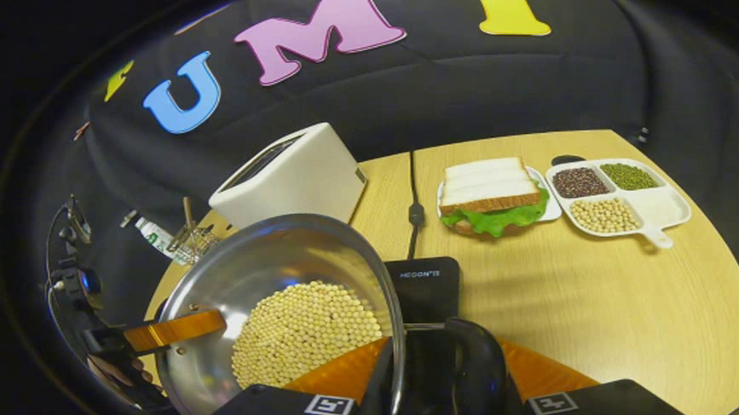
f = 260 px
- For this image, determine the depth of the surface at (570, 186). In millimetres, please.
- ~224 millimetres.
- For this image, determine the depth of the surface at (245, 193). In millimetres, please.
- ~259 millimetres.
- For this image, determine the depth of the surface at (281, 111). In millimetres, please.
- ~586 millimetres.
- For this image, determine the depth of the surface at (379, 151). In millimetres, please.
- ~630 millimetres.
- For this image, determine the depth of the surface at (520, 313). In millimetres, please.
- ~154 millimetres.
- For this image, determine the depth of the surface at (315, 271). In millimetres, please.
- ~229 millimetres.
